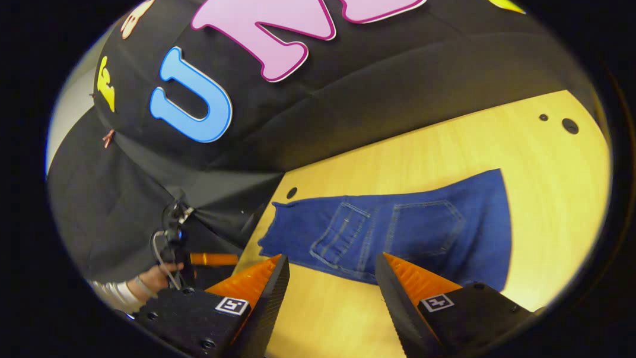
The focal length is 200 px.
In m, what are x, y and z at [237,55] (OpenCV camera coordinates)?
(-0.175, -0.295, 0.296)

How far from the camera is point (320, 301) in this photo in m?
0.321

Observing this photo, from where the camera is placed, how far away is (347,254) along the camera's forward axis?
12.42 inches

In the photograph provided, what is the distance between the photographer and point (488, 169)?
0.266 metres

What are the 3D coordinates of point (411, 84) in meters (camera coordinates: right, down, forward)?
(0.194, -0.224, 0.317)

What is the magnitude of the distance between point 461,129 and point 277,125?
1.621ft

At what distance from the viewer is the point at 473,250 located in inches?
6.91

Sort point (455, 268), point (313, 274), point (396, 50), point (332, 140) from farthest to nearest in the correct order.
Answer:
point (332, 140) → point (313, 274) → point (396, 50) → point (455, 268)

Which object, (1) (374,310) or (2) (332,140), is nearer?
(1) (374,310)

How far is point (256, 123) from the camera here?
489mm

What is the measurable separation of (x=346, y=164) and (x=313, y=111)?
22.0 cm

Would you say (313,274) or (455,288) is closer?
(455,288)

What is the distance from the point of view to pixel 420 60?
257 mm

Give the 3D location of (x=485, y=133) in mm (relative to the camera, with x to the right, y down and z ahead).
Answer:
(396, -119, 309)

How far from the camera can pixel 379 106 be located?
1.299 feet

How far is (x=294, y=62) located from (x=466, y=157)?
1.414 ft

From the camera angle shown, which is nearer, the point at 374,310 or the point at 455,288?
the point at 455,288

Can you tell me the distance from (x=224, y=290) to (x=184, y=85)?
1.801ft

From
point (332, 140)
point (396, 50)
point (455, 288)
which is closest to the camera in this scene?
point (455, 288)

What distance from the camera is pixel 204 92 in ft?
1.261

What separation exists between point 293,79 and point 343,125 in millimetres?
192

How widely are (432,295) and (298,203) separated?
53.4 centimetres

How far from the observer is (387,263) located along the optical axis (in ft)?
0.403
